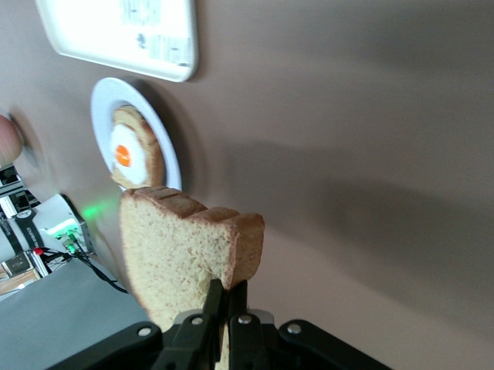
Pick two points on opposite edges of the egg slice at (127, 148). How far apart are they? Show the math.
Real size: about 8.4 cm
Endpoints: (124, 125), (132, 182)
Apparent size = sqrt((132 - 124)^2 + (182 - 125)^2) = 58 px
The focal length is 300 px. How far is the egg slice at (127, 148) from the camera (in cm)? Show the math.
Depth = focal length * real size / apparent size = 300 * 8.4 / 58 = 43.4 cm
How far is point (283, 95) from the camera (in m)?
0.28
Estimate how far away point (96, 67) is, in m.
0.48
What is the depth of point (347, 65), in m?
0.23
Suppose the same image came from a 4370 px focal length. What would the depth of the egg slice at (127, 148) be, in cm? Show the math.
Depth = focal length * real size / apparent size = 4370 * 8.4 / 58 = 632.9 cm
